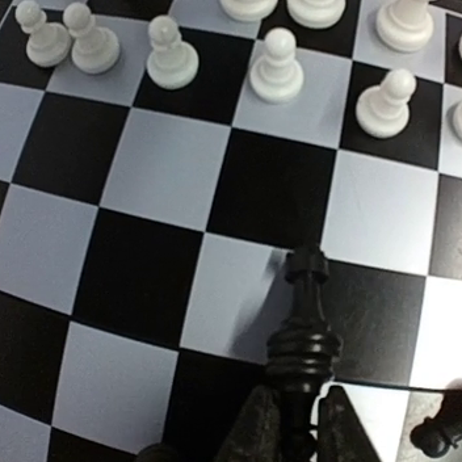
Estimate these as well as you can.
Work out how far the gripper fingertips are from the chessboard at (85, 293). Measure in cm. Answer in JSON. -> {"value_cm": 6.4}
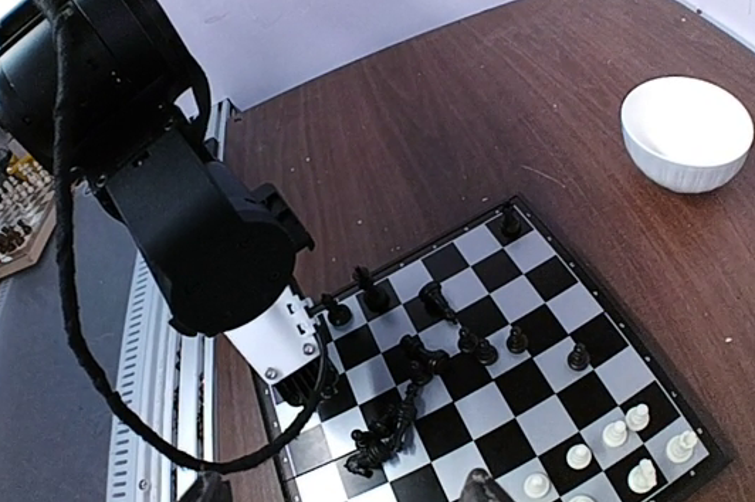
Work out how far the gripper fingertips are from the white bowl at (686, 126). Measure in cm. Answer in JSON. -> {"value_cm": 44.5}
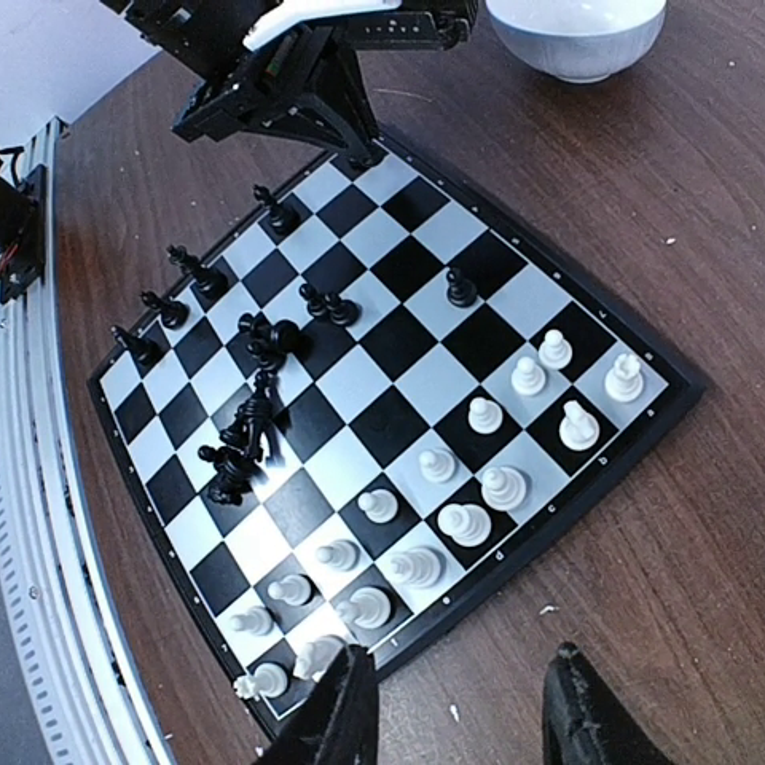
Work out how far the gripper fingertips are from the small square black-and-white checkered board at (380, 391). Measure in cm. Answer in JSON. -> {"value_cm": 19.1}
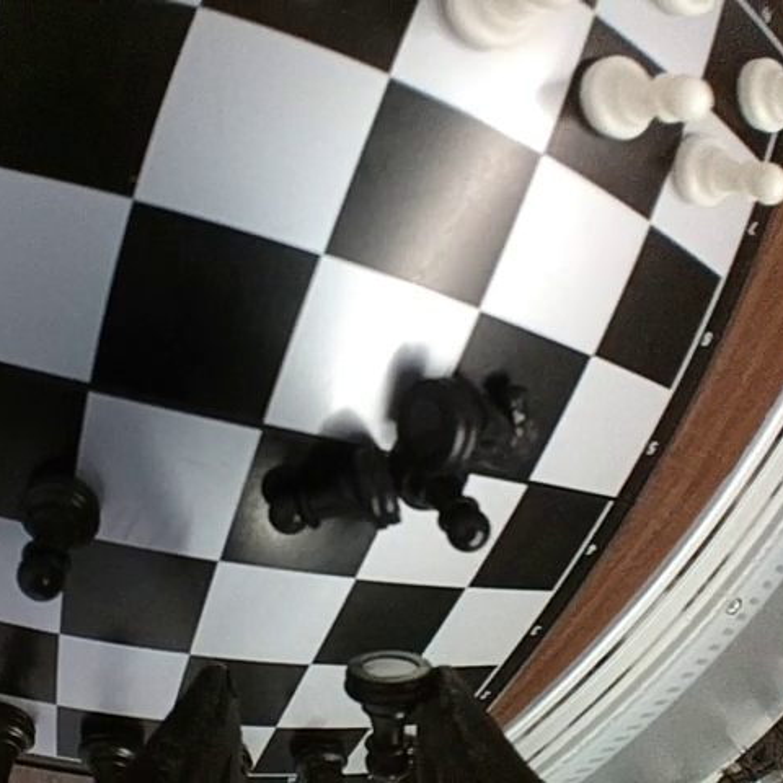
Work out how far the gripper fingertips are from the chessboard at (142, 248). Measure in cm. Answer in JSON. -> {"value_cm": 8.4}
